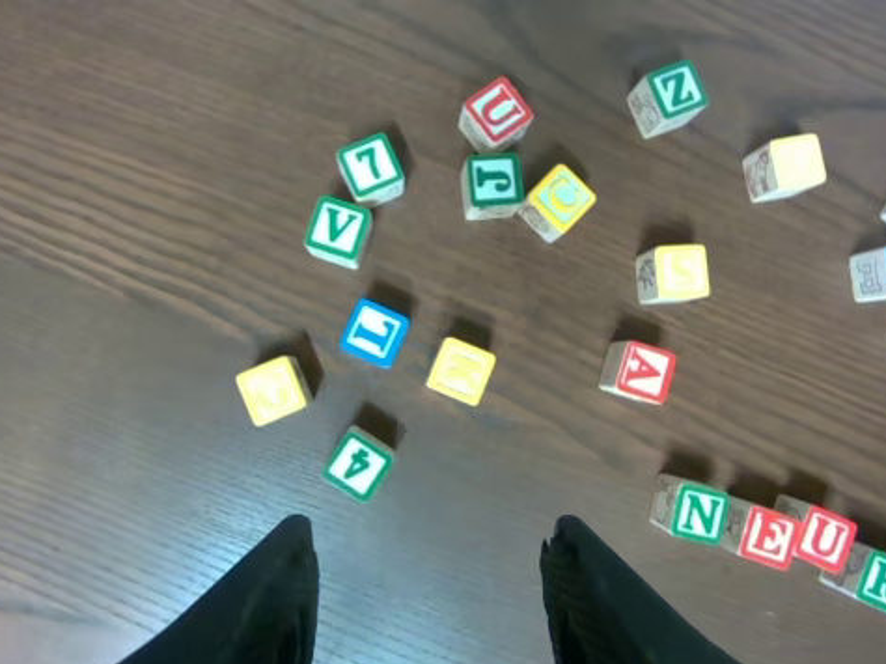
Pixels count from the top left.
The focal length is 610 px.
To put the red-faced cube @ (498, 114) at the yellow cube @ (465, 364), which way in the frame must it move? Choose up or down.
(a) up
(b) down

(b)

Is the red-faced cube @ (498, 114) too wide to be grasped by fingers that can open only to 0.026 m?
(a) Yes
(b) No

(a)

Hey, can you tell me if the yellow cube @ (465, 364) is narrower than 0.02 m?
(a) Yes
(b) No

(b)

